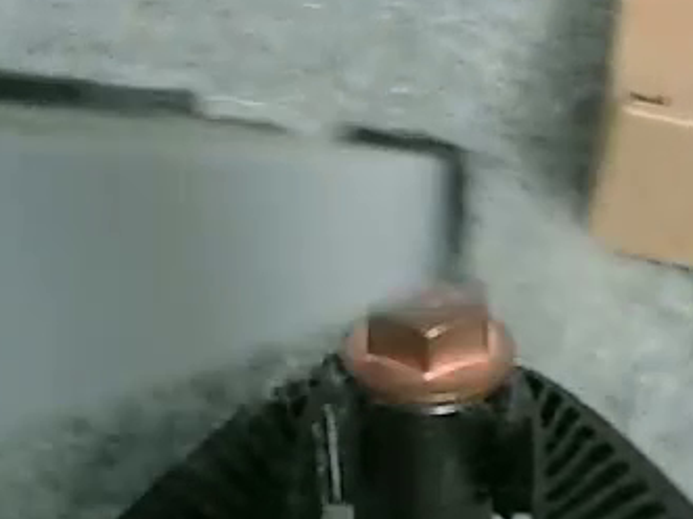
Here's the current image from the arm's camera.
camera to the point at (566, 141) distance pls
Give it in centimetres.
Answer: 27.9
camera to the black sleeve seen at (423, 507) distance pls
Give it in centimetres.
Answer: 11.6
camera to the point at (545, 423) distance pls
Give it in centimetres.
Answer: 11.1
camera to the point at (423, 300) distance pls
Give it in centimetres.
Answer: 11.4
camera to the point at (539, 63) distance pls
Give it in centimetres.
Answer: 30.3
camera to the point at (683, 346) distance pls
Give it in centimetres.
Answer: 22.9
